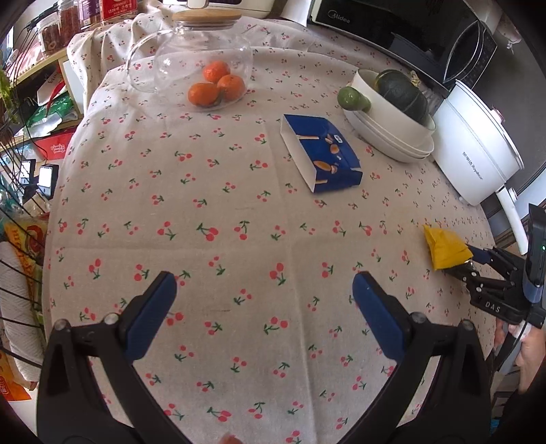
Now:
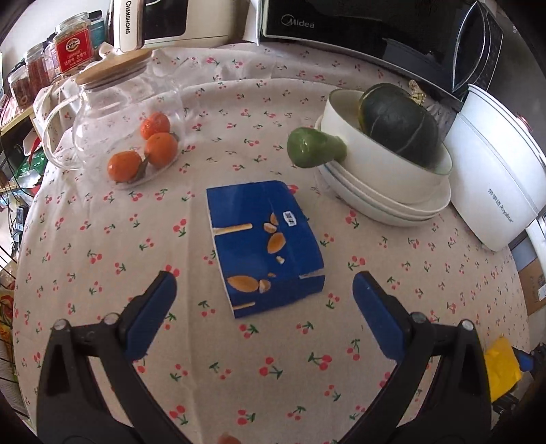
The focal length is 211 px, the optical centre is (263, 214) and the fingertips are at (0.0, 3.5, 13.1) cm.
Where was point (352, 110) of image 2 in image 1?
[371, 83]
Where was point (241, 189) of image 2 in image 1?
[306, 118]
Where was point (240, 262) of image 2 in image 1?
[318, 154]
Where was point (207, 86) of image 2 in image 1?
[260, 48]
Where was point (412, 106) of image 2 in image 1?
[411, 86]
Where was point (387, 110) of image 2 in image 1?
[395, 86]
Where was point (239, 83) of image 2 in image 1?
[284, 51]
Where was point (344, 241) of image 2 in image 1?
[366, 162]
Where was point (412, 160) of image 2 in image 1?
[411, 117]
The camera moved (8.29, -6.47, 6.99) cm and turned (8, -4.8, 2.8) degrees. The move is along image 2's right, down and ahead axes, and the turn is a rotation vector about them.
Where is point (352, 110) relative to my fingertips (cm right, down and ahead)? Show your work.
In image 1: (371, 83)
Lens distortion: too large to triangulate
Estimated depth ≈ 19.8 cm
Right of the camera ≈ 9.8 cm
Down from the camera ≈ -11.5 cm
Offset = (right, down, depth) − fingertips = (9.8, -11.5, 19.8) − (0.0, 3.5, 13.1) = (9.8, -15.0, 6.7) cm
Between the fingers? no
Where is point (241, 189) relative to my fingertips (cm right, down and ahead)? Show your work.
In image 1: (306, 118)
Lens distortion: small
Corrected for the turn = (306, 118) rotated by (-8, 4.8, -2.8) degrees = (318, 148)
Disparity in x = 318 − 241 = 77 px
Pixels from centre = 318 − 263 = 55 px
Depth = (focal length × move right − pixels from centre × move ahead) ÷ disparity = (211 × 8.29 − 55 × 6.99) ÷ 77 = (1749.19 − 384.45) ÷ 77 = 1364.74 ÷ 77 = 17.7 cm
Right of the camera = (x − centre x) × depth ÷ focal length = (241 − 263) × 17.7 ÷ 211 = -1.8 cm
Down from the camera = (y − centre y) × depth ÷ focal length = (189 − 214) × 17.7 ÷ 211 = -2.1 cm
Offset = (right, down, depth) − fingertips = (-1.8, -2.1, 17.7) − (0.0, 3.5, 13.1) = (-1.8, -5.6, 4.6) cm
Between the fingers? no
